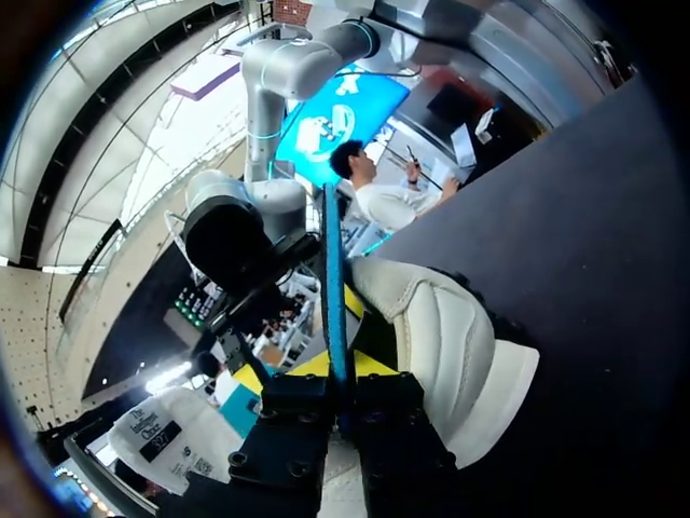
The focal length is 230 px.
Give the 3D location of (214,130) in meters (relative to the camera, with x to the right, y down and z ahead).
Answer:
(-3.226, -3.345, 4.307)

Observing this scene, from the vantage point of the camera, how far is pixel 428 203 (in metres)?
1.133

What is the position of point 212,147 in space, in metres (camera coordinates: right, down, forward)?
(-3.424, -3.067, 4.718)

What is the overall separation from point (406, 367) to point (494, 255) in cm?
18.2

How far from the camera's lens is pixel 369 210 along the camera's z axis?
1159mm

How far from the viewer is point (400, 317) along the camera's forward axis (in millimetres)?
99

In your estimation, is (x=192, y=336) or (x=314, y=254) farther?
(x=192, y=336)

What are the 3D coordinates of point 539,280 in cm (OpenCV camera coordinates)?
(14.7, 1.2, 12.4)

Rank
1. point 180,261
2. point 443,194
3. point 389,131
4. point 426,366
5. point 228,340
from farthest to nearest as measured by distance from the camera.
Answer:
point 180,261, point 389,131, point 443,194, point 228,340, point 426,366

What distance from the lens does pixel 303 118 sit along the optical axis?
1.438 m

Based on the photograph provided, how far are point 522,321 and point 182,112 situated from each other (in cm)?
591.4

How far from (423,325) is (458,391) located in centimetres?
3.8

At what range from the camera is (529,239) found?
0.157m

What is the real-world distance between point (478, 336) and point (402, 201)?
112.3cm

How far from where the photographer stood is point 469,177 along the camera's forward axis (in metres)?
0.987

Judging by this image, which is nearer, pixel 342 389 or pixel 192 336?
pixel 342 389

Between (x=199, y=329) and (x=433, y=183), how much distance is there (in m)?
7.231

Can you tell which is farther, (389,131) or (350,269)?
(389,131)

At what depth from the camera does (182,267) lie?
213.74 inches

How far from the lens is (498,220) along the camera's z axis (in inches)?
8.94

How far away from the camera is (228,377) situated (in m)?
1.298

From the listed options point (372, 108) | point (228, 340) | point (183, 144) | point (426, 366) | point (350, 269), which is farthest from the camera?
point (183, 144)

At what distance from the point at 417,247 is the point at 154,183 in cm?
669.6
